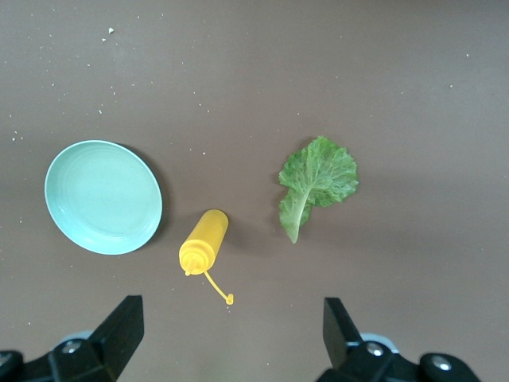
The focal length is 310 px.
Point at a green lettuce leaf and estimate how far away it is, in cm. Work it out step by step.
Position in the image: (318, 179)
Endpoints: (279, 210), (347, 152)
Apparent size = sqrt((347 - 279)^2 + (210 - 152)^2) = 89 px
Physical size ≈ 14.2 cm
Distance from the camera = focal length * physical size / apparent size = 310 * 14.2 / 89 = 49.5 cm
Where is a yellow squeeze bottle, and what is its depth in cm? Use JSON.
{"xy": [204, 241], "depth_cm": 40.6}
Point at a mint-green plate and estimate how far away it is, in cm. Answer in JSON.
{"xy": [103, 196], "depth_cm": 52.7}
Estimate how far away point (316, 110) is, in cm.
47.6
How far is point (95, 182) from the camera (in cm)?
52.0
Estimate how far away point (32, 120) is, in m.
0.50
